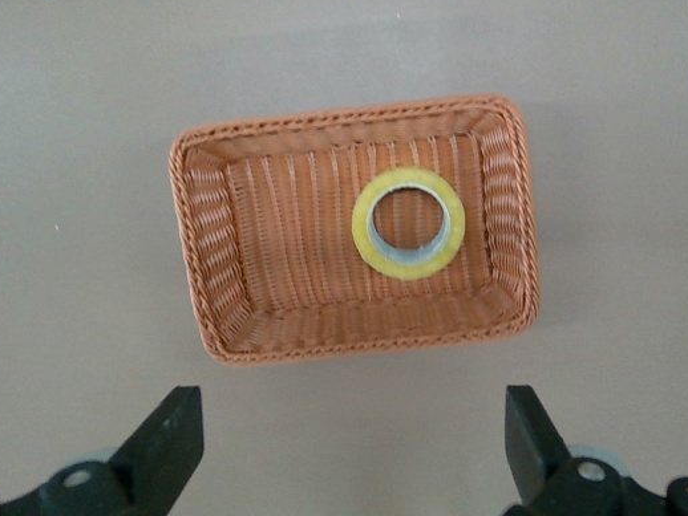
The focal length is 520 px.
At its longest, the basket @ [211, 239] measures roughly 13 in.
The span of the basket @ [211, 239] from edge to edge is 9 in.
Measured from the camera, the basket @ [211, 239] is 20 in away.
